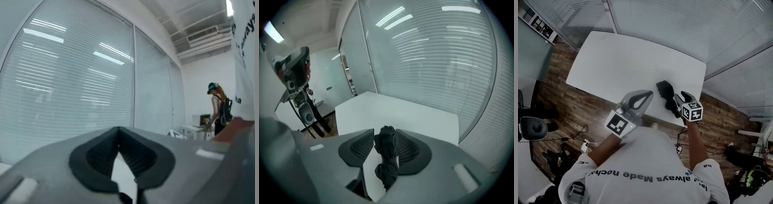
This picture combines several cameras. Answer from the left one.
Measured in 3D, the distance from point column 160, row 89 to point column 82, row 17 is 1685mm.
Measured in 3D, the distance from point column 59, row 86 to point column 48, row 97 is 128mm.
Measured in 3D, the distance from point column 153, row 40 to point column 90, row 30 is 1515mm.
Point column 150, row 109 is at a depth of 1398mm.
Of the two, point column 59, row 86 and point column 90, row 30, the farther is point column 90, row 30.
